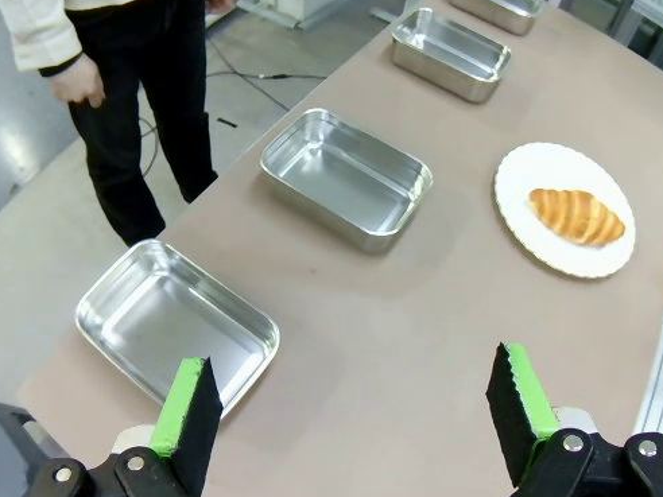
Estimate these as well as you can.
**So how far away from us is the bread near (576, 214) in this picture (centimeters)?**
about 58 centimetres

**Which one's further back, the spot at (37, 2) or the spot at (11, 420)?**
the spot at (11, 420)

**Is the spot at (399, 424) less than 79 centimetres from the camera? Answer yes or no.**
yes

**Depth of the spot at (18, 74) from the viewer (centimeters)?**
about 192 centimetres

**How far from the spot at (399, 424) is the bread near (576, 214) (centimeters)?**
about 35 centimetres

